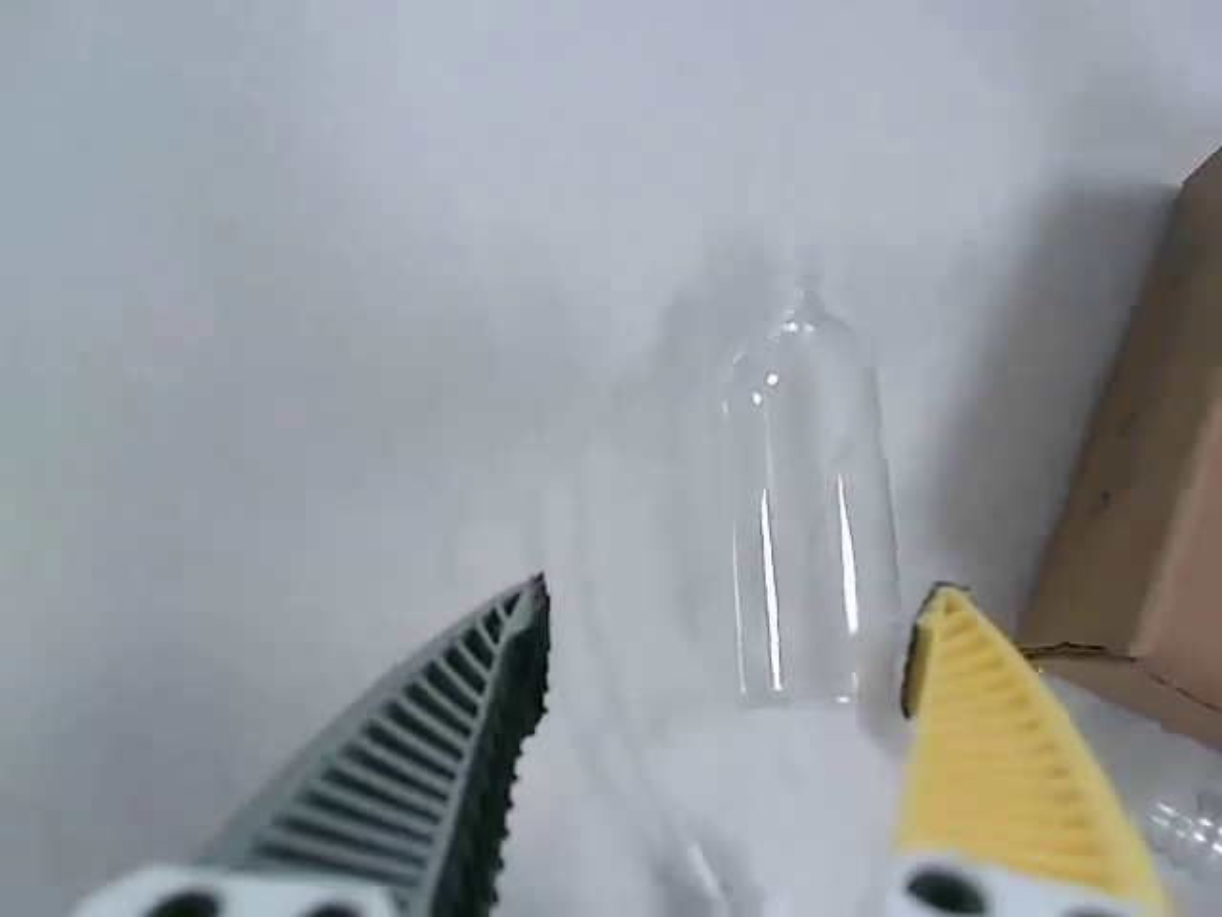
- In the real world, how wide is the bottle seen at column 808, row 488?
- 4.3 cm.
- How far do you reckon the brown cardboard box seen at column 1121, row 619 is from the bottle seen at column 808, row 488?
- 7.8 cm.
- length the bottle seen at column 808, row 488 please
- 11.3 cm.
